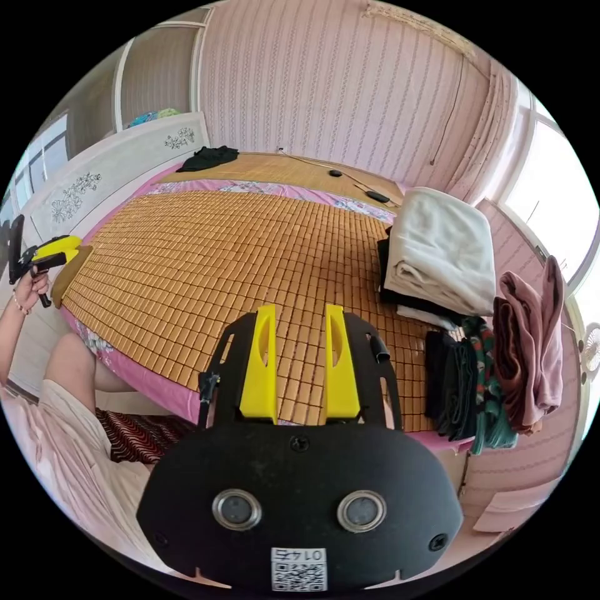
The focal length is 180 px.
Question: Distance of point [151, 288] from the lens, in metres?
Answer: The depth is 0.406 metres.

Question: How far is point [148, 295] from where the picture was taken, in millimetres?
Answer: Roughly 394 millimetres from the viewpoint.

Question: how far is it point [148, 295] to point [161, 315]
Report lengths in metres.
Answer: About 0.100 metres, straight-line.

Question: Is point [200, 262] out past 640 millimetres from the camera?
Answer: No

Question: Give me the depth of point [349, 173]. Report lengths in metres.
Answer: 1.170 metres from the camera.

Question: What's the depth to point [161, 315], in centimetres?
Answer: About 37.1 centimetres from the camera.

